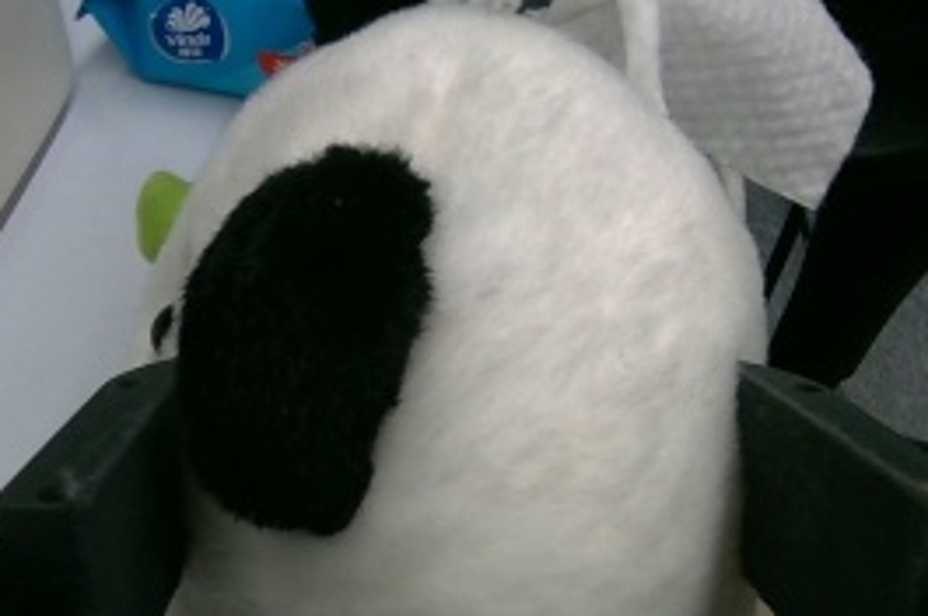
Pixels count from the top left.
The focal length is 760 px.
Sanity check: how long is the black ear at (309, 281) really? Reply in plain English.
Answer:
In the real world, the longest dimension of the black ear at (309, 281) is about 4.1 cm.
How wide is the black ear at (309, 281) where the fingers would close on it? Reply in plain English.
Answer:
For the black ear at (309, 281), the width is 2.3 cm.
Which object lies further away from the lens, the wipe at (194, 1) or the black ear at (309, 281)? Reply in plain English.
Answer:
Between the wipe at (194, 1) and the black ear at (309, 281), the one lying at greater depth is the wipe.
